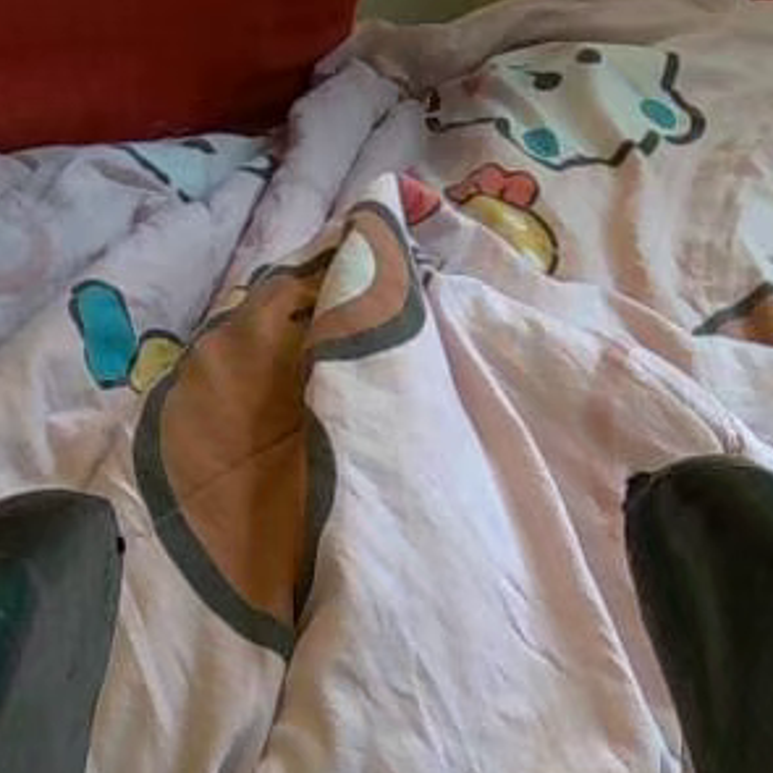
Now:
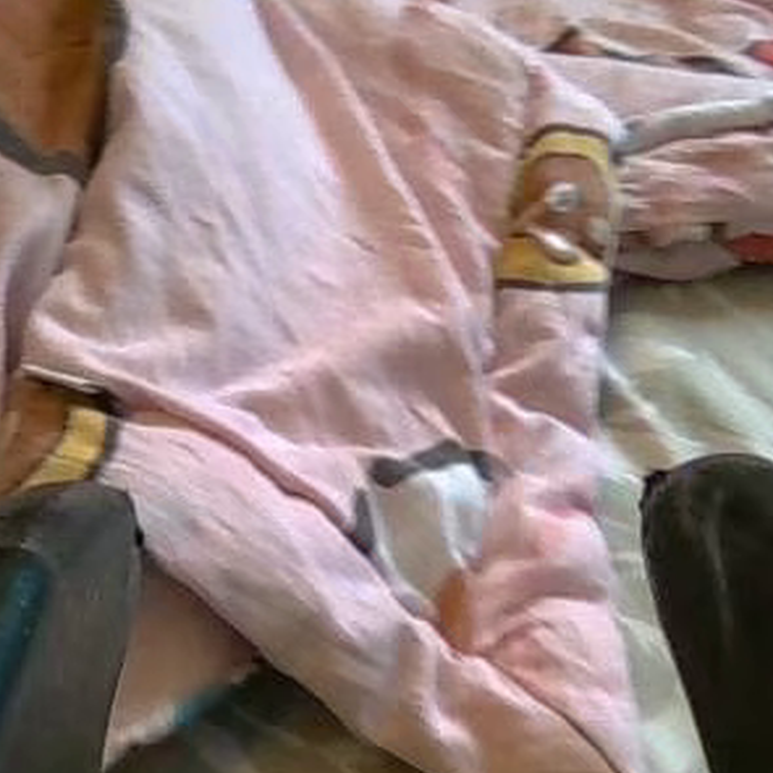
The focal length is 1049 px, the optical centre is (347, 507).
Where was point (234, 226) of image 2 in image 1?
[432, 687]
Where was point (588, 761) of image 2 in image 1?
out of view
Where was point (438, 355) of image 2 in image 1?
out of view
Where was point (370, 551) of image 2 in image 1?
out of view
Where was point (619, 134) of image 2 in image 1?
out of view
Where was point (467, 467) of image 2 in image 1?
out of view
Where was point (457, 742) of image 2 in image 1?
out of view
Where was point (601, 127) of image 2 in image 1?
out of view
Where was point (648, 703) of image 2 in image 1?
out of view
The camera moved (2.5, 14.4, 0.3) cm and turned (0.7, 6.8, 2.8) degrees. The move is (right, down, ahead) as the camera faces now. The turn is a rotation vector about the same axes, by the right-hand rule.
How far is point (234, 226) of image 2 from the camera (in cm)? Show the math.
In image 1: (432, 687)
Lens distortion: small
Corrected for the turn = (432, 687) rotated by (-0.7, -6.8, -2.8) degrees = (316, 698)
Disparity in y = 698 - 226 = 472 px
Pixels from centre = 698 - 507 = 191 px
Depth = (focal length * move down - pixels from centre * move ahead) / disparity = (1049 * 14.4 - 191 * 0.3) / 472 = (15105.6 - 57.3) / 472 = 15048.3 / 472 = 31.9 cm
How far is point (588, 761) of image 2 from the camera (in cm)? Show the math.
In image 1: out of view, so can't triangulate
Depth ≈ 26.9 cm
